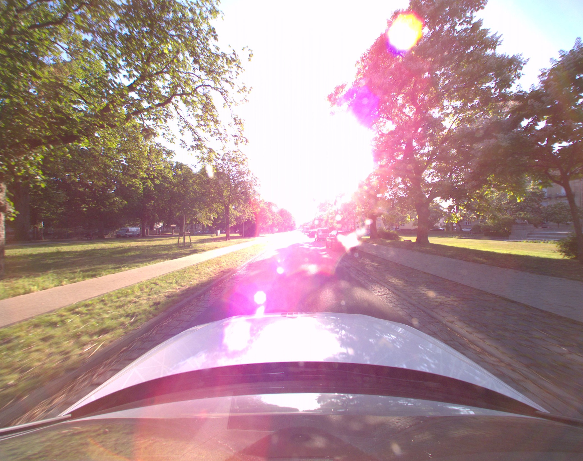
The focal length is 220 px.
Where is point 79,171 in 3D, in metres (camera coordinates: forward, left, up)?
(9.58, 9.47, 2.51)

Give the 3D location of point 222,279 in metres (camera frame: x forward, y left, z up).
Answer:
(7.01, 2.35, -1.60)

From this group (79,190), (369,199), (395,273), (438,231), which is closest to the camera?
(395,273)

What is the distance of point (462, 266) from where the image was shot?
7987 mm

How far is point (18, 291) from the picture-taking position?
196 inches

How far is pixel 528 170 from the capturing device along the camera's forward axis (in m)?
8.97

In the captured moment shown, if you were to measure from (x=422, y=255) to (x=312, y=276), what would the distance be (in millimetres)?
7127

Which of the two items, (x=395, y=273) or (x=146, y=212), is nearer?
(x=395, y=273)

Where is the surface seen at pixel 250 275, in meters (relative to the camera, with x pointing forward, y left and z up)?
(7.75, 1.60, -1.61)

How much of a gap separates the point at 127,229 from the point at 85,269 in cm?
5646

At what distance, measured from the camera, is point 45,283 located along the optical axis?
18.4ft

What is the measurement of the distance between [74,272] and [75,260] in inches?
159

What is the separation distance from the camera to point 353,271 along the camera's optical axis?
8359 mm

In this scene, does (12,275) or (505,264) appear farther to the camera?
(505,264)

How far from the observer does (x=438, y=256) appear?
10748 mm

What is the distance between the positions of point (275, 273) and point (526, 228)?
60.6m

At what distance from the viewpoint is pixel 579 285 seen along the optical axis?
5034 millimetres

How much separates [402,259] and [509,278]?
4.34 metres

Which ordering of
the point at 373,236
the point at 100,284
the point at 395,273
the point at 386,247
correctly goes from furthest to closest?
the point at 373,236 > the point at 386,247 > the point at 395,273 > the point at 100,284

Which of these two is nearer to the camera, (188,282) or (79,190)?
(188,282)

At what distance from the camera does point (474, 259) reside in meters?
8.92

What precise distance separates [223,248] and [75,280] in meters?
11.4

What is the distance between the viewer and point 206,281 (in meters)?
6.44
